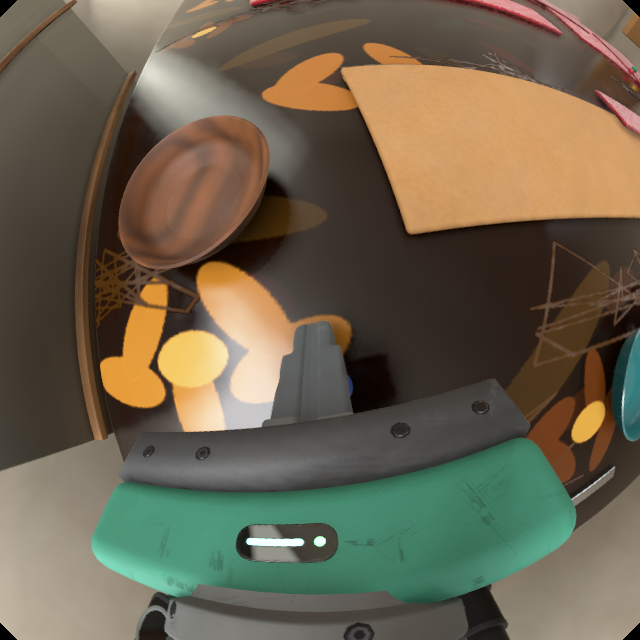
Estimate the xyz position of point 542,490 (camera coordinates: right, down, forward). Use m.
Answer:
(0.041, 0.031, 0.029)

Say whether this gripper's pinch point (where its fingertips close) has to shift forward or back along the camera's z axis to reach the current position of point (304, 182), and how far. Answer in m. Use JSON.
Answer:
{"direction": "forward", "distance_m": 0.020}

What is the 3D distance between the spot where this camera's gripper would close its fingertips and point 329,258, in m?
0.05

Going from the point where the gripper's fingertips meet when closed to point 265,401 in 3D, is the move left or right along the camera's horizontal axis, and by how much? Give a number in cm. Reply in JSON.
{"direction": "left", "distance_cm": 3.3}

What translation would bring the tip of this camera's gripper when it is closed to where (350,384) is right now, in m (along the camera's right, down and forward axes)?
(0.019, 0.025, -0.009)

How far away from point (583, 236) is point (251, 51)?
1.336 feet

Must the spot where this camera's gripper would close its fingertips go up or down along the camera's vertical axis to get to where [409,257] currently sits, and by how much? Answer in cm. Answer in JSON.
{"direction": "up", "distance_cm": 5.0}

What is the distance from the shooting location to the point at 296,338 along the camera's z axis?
0.14 m

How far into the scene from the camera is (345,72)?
6.68 inches

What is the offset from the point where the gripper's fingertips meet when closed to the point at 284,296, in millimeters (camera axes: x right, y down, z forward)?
(-20, -25, 15)

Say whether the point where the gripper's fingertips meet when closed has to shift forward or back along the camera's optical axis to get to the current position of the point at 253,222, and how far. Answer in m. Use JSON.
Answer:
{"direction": "forward", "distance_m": 0.021}

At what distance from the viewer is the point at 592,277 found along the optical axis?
143 millimetres

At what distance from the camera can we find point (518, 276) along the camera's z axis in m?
0.15

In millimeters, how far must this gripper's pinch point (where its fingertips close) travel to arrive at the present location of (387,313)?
47

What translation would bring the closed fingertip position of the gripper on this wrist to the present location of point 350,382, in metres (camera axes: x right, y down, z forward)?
(0.019, 0.025, -0.008)

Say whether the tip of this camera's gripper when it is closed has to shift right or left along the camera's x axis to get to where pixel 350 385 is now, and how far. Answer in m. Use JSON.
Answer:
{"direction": "right", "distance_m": 0.019}

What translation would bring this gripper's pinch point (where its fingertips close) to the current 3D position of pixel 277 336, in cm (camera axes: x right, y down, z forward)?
(-2.5, 0.0, 1.4)

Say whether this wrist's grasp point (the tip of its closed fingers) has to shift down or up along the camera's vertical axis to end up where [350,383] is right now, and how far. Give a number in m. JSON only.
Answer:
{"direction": "down", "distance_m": 0.025}
